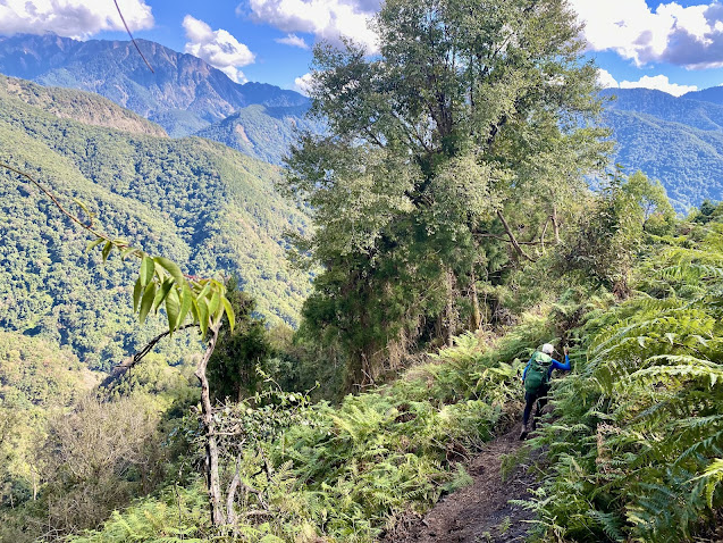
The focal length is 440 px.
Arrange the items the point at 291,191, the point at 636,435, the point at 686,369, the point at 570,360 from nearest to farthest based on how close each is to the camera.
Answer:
the point at 686,369, the point at 636,435, the point at 570,360, the point at 291,191

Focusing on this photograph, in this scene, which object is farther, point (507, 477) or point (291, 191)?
point (291, 191)

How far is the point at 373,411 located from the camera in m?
7.47

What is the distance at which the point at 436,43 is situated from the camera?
51.7ft

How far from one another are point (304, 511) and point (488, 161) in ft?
46.8

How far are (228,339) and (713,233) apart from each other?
18.7m

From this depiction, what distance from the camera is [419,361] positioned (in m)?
13.0

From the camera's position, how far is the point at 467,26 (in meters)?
14.9

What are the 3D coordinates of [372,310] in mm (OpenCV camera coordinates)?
(444, 1549, 17485)

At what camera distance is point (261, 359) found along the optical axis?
1995 cm

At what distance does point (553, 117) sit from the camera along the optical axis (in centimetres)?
1684

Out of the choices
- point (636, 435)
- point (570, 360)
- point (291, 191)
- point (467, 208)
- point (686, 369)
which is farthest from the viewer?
point (291, 191)

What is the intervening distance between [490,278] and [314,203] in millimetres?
8291

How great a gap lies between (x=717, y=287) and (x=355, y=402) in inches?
261

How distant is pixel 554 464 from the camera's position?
4.45m

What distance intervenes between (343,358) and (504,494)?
1499 cm

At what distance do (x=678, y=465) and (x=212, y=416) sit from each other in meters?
3.30

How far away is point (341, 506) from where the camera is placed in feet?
18.6

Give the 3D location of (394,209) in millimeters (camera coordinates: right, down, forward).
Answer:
(1175, -2215, 15854)

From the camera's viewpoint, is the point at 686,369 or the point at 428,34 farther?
the point at 428,34

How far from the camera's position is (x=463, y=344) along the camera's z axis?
9.20 m

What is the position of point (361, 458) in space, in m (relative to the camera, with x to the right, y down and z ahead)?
(0.00, 2.87, 6.80)

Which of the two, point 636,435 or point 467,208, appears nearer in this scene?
point 636,435
